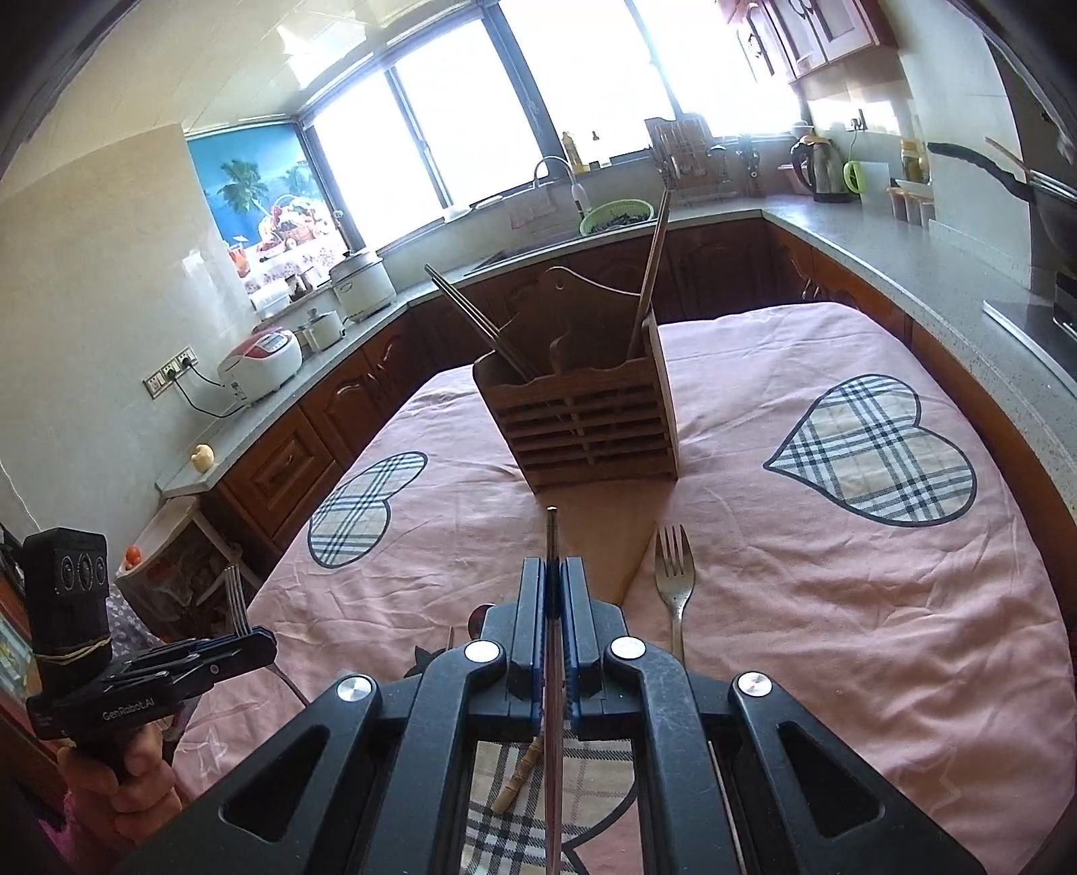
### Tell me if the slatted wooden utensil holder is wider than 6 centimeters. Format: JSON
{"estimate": true}

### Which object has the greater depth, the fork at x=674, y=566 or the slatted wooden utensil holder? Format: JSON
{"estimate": "slatted wooden utensil holder"}

